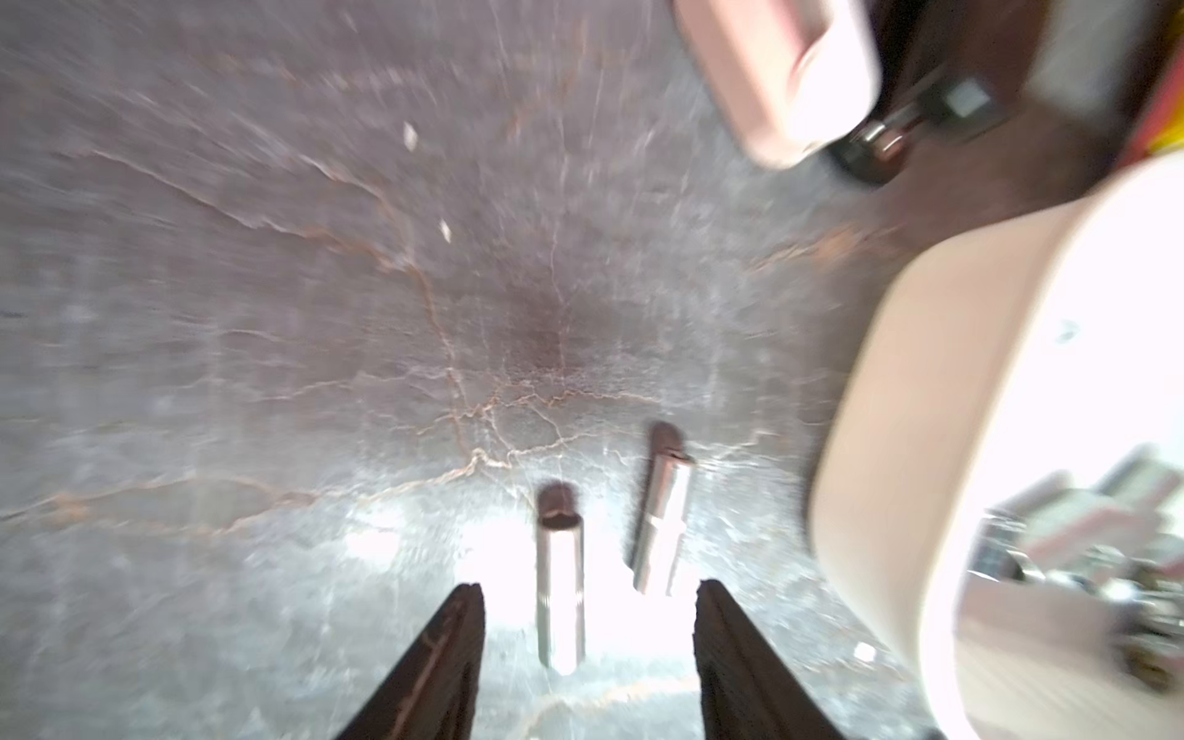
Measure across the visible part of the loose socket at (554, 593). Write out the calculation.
Physical size ~ 1.6 cm
Edges: (537, 593), (583, 593)
Size in pixels = 583 - 537 = 46 px
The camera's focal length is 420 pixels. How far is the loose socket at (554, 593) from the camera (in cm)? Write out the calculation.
Depth = focal length * physical size / size in pixels = 420 * 1.6 / 46 = 14.6 cm
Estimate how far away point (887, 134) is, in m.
0.14
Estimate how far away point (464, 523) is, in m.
0.15
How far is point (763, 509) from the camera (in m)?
0.17
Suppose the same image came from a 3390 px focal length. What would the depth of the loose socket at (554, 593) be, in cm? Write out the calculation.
Depth = focal length * physical size / size in pixels = 3390 * 1.6 / 46 = 117.9 cm
